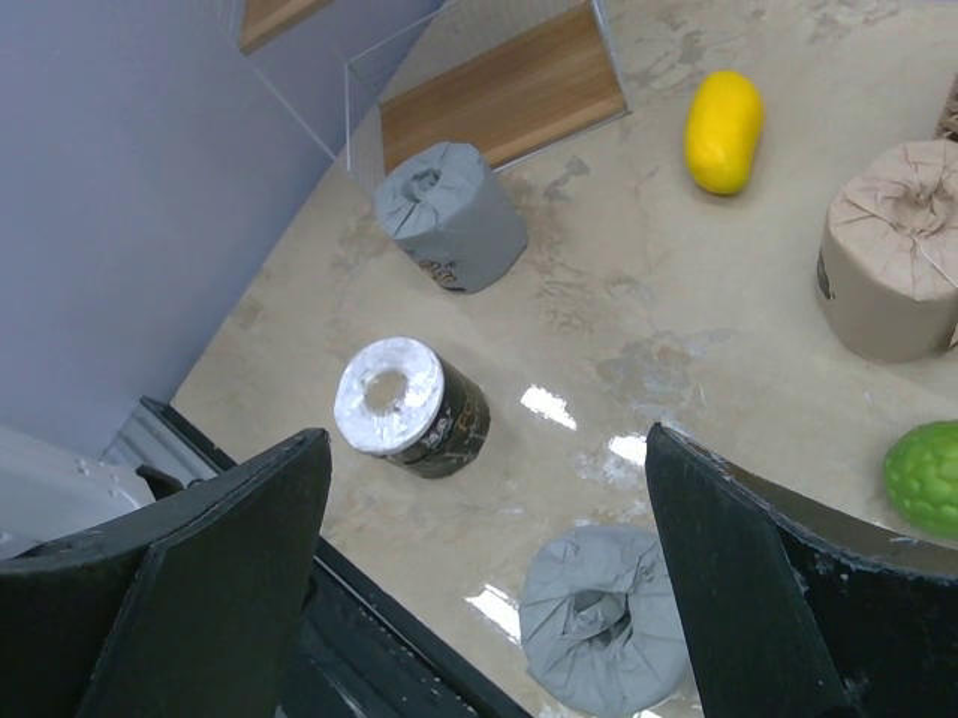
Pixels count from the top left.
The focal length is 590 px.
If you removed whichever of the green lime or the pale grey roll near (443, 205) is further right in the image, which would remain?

the pale grey roll

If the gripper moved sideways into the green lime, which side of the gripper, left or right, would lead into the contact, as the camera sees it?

right

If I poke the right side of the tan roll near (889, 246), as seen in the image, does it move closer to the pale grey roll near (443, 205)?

yes

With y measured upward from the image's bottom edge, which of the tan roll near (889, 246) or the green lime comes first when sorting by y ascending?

the green lime

